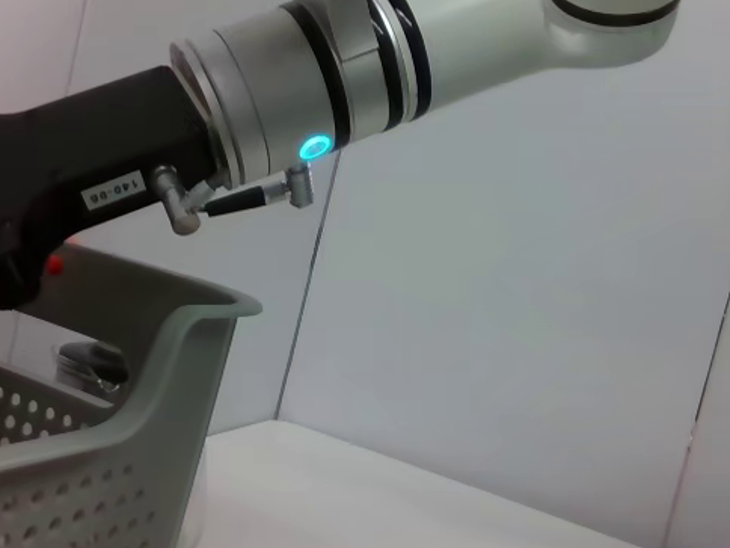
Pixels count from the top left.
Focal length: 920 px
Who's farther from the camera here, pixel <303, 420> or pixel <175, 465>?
Probably pixel <303, 420>.

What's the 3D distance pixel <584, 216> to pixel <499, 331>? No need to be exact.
Just about 5 inches.

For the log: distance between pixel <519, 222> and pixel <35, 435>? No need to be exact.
Around 22 inches.

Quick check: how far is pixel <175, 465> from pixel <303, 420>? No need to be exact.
It's about 24 inches.

